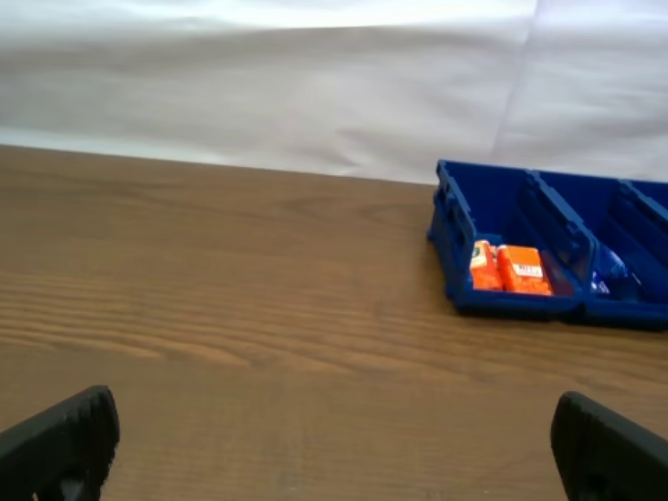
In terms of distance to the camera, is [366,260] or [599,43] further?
[599,43]

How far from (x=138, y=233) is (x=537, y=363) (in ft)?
1.229

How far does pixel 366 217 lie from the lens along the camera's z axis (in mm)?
514

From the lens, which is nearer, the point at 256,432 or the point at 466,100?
the point at 256,432

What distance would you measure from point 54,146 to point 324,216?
0.376m

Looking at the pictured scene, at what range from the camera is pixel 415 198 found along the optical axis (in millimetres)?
571

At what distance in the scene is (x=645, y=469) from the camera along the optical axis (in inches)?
2.61

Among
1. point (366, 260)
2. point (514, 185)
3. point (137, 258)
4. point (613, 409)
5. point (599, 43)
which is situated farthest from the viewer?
point (599, 43)

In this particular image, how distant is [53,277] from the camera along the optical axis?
368mm

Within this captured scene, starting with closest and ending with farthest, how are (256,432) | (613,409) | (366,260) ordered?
1. (256,432)
2. (613,409)
3. (366,260)

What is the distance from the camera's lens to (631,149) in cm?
57.3

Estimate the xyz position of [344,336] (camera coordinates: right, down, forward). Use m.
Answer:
(0.008, 0.066, 0.348)

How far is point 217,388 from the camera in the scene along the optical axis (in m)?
0.293

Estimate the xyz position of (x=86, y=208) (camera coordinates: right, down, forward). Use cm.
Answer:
(-25.9, -4.5, 46.7)

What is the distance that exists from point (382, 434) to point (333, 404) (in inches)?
1.43

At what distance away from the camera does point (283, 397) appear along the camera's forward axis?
0.962 ft

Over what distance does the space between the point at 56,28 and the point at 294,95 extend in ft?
0.919

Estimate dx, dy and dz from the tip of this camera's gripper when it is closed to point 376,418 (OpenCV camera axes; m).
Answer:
(0.029, 0.071, 0.191)

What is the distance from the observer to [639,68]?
1.709ft

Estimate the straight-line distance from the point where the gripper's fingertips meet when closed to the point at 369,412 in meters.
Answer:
0.208

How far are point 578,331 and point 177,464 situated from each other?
0.327 metres

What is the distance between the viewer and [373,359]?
1.082ft

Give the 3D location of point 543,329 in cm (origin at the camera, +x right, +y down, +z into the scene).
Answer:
(17.6, 6.6, 38.1)

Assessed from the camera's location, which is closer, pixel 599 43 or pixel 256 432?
pixel 256 432

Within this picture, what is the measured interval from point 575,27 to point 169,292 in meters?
0.507

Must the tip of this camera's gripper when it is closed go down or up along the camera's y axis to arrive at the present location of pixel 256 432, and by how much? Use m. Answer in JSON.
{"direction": "down", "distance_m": 0.073}

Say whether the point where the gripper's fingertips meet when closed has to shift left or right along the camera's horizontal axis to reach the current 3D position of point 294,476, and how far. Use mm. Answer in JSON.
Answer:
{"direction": "left", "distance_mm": 20}
